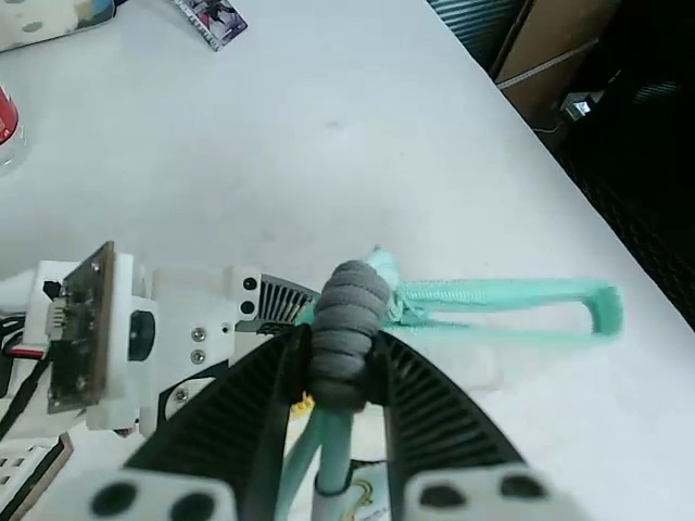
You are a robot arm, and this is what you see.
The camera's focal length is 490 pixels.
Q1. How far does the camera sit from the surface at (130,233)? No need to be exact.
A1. Somewhere near 38 cm.

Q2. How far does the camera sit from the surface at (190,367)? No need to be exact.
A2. Somewhere near 19 cm.

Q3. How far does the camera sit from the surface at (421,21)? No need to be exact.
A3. Somewhere near 58 cm.

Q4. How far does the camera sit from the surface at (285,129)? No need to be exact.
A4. Somewhere near 46 cm.

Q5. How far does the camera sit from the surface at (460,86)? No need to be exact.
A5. Somewhere near 55 cm.

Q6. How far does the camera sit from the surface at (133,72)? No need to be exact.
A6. Somewhere near 44 cm.

